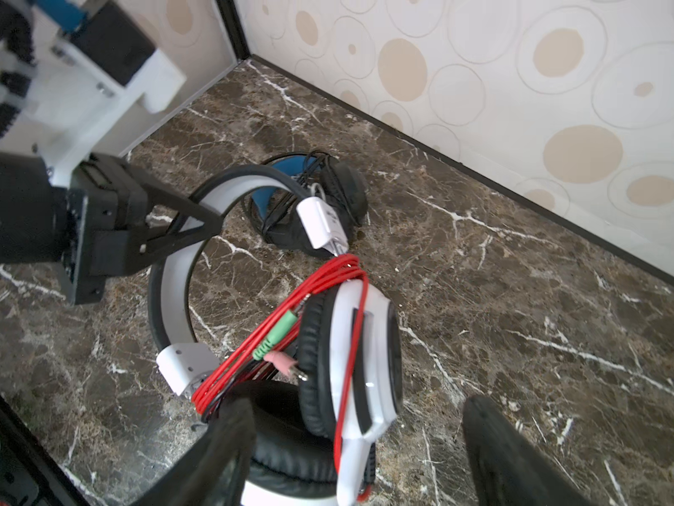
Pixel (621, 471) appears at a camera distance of 13.4 inches.
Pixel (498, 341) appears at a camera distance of 16.3 inches.
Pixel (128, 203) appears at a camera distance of 6.6 inches.
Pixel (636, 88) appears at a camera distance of 12.8 inches.
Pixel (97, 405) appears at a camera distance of 16.6 inches.
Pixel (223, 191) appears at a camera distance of 9.5 inches.
